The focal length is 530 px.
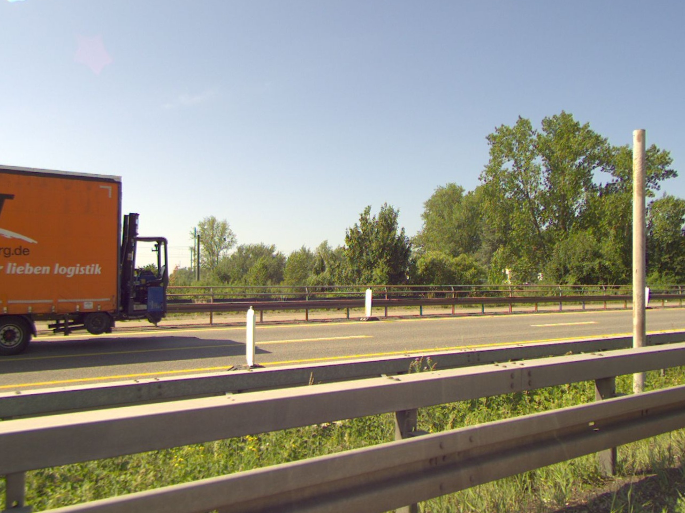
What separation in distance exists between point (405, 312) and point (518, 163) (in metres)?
41.5

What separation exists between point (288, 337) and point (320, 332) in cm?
148

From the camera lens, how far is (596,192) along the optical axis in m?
56.6

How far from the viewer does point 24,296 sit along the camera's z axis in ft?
36.7

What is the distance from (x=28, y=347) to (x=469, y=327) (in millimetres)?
13244

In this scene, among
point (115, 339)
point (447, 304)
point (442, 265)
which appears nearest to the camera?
point (115, 339)

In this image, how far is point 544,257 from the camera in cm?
5826

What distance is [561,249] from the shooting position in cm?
4767

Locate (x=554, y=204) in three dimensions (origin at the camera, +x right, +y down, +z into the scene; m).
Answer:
(22.70, -5.34, 60.34)

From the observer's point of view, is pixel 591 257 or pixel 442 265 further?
pixel 591 257

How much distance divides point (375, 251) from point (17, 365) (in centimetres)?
2463

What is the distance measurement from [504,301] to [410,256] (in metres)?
6.00

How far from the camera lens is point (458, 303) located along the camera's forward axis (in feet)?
95.1

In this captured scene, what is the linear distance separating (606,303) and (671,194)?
19.7 metres

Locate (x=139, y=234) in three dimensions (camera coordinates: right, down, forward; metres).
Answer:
(-5.04, -0.53, 12.64)

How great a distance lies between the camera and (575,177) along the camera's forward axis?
53.0 m

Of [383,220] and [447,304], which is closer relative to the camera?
[447,304]

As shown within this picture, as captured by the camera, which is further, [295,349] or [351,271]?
[351,271]

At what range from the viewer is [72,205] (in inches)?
459

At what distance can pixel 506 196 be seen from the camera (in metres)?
62.3

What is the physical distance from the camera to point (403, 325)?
60.0 feet

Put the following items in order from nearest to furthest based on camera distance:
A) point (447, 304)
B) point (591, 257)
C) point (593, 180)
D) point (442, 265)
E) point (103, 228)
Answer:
point (103, 228) → point (447, 304) → point (442, 265) → point (591, 257) → point (593, 180)

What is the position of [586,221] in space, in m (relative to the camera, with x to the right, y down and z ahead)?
(24.36, -3.34, 56.45)
